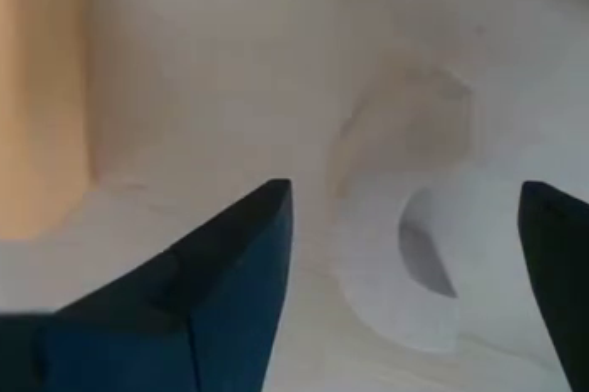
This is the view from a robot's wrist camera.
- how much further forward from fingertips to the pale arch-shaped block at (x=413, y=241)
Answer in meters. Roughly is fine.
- 0.03 meters or so.
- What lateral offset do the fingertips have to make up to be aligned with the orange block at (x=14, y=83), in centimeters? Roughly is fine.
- Maybe 7 centimeters left.
